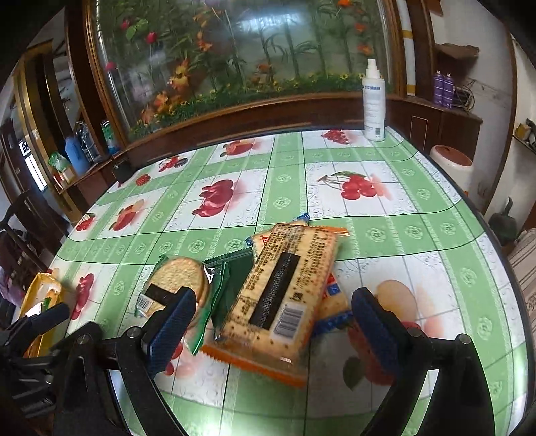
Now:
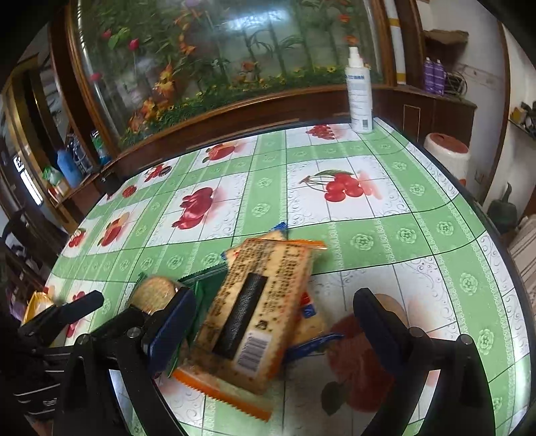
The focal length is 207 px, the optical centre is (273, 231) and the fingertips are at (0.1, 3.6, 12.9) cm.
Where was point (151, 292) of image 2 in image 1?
[175, 272]
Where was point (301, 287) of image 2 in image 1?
[329, 266]
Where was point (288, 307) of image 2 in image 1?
[320, 281]
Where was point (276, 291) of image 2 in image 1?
[308, 268]
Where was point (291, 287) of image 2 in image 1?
[322, 264]
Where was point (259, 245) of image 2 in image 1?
[289, 229]
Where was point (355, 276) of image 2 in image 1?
[370, 264]
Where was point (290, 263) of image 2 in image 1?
[320, 245]
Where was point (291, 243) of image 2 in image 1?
[319, 229]
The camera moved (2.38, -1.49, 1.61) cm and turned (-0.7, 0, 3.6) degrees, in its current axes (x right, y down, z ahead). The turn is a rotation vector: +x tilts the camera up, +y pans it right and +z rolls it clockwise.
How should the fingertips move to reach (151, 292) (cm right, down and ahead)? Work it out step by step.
Match in image 1: (175, 272)
Lens distortion: too large to triangulate
Depth by eye ≈ 16.5 cm
Right of the camera ≈ -11.5 cm
Down from the camera ≈ 5.8 cm
Offset = (right, down, depth) - fingertips = (-11.5, 5.8, 16.5) - (0.1, 3.6, 12.9) = (-11.6, 2.2, 3.6) cm
Is that point where the fingertips would close? no
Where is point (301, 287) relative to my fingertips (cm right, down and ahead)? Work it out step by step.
Match in image 1: (329, 266)
Lens distortion: small
Corrected for the turn = (329, 266) rotated by (0.7, 0, -3.6) degrees = (331, 260)
Disparity in x = 331 - 301 = 30 px
Pixels from centre = 331 - 273 = 58 px
Depth = (focal length * move right - pixels from centre * move ahead) / disparity = (207 * 2.38 - 58 * 1.61) / 30 = (492.66 - 93.38) / 30 = 399.28 / 30 = 13.3 cm
Right of the camera = (x - centre x) * depth / focal length = (301 - 273) * 13.3 / 207 = 1.8 cm
Down from the camera = (y - centre y) * depth / focal length = (287 - 231) * 13.3 / 207 = 3.6 cm
Offset = (right, down, depth) - fingertips = (1.8, 3.6, 13.3) - (0.1, 3.6, 12.9) = (1.7, 0.0, 0.4) cm
Is that point where the fingertips would close? yes
